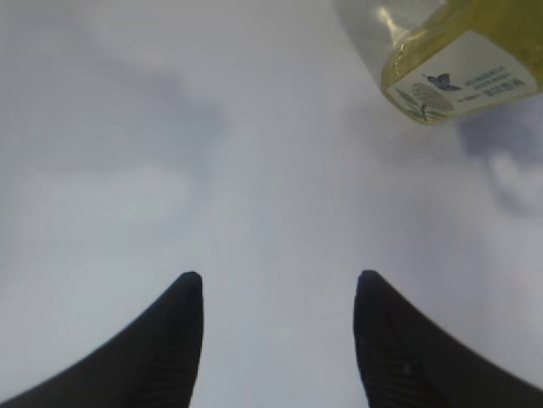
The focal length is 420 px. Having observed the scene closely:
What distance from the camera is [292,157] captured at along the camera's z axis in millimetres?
292

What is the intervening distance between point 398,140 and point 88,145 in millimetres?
213

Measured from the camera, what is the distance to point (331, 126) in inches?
11.59

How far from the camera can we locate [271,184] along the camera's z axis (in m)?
0.291

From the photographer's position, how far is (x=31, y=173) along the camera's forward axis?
0.909 feet

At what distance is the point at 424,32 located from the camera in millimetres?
237

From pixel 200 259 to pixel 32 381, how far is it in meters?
0.134

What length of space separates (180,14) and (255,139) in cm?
9.9

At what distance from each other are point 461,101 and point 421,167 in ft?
0.243

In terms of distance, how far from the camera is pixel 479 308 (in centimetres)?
30.4

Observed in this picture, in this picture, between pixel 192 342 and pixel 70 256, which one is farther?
pixel 70 256

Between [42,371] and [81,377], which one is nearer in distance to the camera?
[81,377]

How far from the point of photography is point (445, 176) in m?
0.302

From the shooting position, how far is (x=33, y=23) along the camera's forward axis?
0.277 metres

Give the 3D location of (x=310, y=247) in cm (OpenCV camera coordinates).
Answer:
(2.8, 4.0, 29.3)

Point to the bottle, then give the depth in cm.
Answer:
(462, 64), 20.3 cm

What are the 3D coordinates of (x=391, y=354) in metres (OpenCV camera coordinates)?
(0.026, 0.035, 0.090)

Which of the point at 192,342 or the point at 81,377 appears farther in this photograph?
the point at 192,342
